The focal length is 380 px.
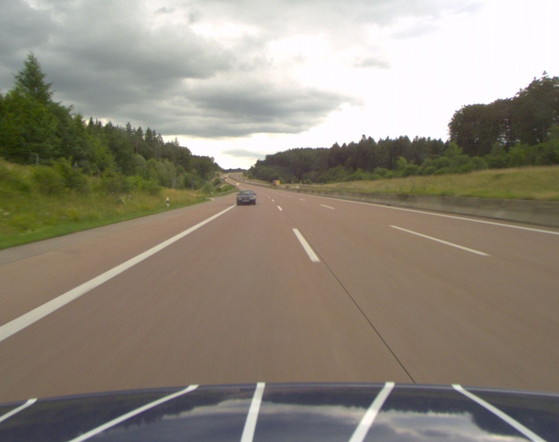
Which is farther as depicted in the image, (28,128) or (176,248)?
(28,128)

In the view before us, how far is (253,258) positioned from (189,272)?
1.82 metres

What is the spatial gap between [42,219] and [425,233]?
16.7 m

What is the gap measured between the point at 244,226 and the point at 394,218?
7083 millimetres

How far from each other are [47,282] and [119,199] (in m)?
23.4

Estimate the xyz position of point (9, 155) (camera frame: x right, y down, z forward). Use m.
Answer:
(-23.48, -5.69, 31.65)

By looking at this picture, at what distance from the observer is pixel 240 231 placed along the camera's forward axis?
1460 centimetres

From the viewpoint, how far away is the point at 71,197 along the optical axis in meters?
24.1

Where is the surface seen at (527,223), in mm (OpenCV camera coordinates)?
(8645, 26, 13825)

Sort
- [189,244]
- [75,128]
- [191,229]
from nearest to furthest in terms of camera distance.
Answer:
[189,244]
[191,229]
[75,128]

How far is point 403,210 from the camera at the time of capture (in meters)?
22.9

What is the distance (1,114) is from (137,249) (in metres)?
29.8

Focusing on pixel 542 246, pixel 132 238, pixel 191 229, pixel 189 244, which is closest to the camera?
pixel 542 246

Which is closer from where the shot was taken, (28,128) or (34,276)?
(34,276)

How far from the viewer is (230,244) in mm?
11252

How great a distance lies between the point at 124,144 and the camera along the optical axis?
52.9 metres

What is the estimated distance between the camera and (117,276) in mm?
7404

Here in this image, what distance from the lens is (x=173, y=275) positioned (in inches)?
295

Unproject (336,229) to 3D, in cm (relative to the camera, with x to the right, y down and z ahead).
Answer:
(206, 28, 1419)

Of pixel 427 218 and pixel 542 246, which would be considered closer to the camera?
pixel 542 246

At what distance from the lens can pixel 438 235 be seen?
12169 millimetres

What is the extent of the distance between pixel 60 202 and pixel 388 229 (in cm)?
1881

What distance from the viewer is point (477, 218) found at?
1703 centimetres
